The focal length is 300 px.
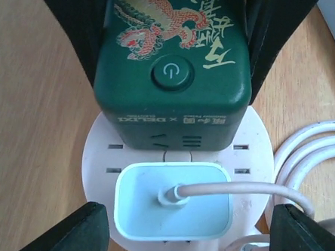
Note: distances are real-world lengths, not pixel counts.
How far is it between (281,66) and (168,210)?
14.0 centimetres

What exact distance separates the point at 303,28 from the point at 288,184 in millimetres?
116

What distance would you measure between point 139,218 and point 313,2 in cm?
9.2

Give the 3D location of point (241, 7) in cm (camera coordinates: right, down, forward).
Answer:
(2.8, -4.5, 10.9)

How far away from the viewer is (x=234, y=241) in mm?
157

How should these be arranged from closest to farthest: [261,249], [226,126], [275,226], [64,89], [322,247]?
[322,247] < [275,226] < [226,126] < [261,249] < [64,89]

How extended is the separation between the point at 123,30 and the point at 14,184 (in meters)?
0.128

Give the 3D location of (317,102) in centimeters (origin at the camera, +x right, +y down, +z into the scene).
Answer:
(10.0, -1.5, 18.9)

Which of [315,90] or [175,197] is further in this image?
[315,90]

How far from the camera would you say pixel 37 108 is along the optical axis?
0.655ft

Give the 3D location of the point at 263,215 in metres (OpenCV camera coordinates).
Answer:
(0.056, 0.053, 0.170)

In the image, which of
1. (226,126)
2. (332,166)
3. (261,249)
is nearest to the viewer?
(226,126)

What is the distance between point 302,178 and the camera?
167 millimetres

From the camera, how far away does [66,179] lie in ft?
0.605

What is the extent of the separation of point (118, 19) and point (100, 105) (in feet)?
0.110

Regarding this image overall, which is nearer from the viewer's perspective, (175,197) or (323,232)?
(323,232)

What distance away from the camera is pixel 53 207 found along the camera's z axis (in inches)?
7.07

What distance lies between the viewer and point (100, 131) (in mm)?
178

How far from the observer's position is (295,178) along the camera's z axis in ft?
0.546

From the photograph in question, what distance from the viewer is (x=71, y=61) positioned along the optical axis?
0.685ft

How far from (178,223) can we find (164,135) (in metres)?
0.039

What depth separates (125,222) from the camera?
10.9cm

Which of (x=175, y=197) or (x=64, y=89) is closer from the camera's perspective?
(x=175, y=197)
